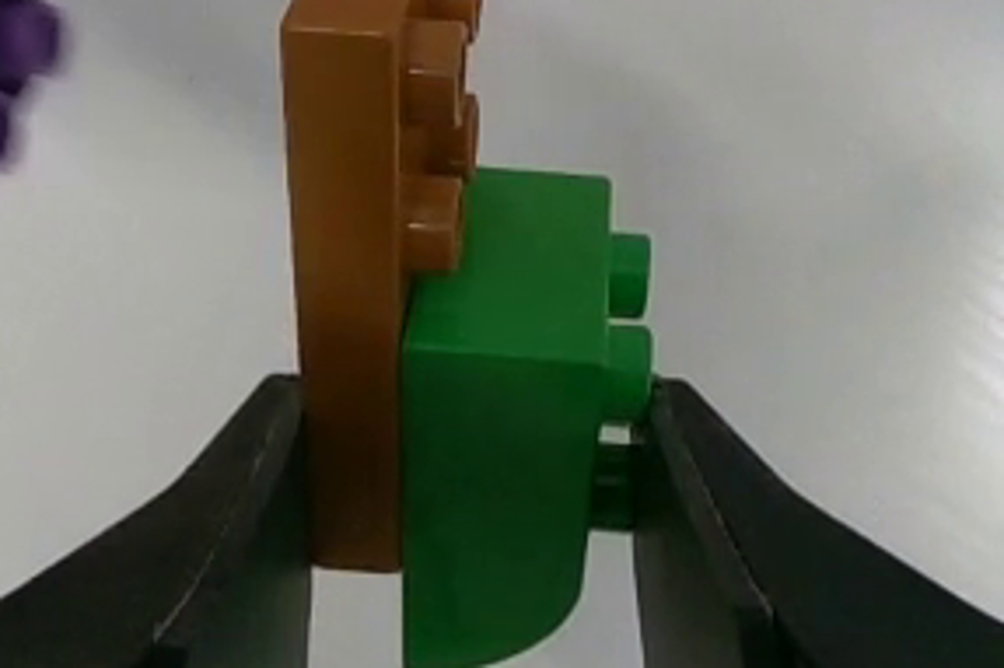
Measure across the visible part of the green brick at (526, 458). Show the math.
Actual span ≈ 5.0 cm
Endpoints: (526, 173), (526, 648)
Span in pixels = 648 - 173 = 475 px
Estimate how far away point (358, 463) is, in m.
0.135
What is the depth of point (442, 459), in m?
0.133
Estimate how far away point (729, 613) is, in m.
0.086
